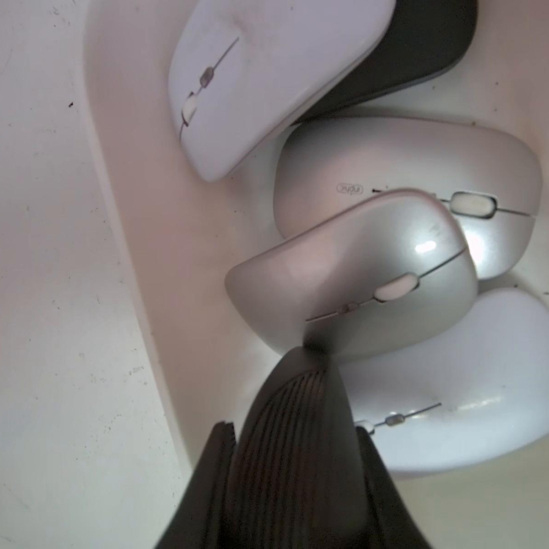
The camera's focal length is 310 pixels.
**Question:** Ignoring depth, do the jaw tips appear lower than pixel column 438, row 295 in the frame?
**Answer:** Yes.

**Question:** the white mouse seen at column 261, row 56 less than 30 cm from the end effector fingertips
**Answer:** Yes.

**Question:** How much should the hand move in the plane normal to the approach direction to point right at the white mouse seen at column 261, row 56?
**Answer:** 1.8 cm to the left / 10.3 cm up.

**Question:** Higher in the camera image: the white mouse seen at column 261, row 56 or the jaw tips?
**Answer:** The white mouse seen at column 261, row 56.

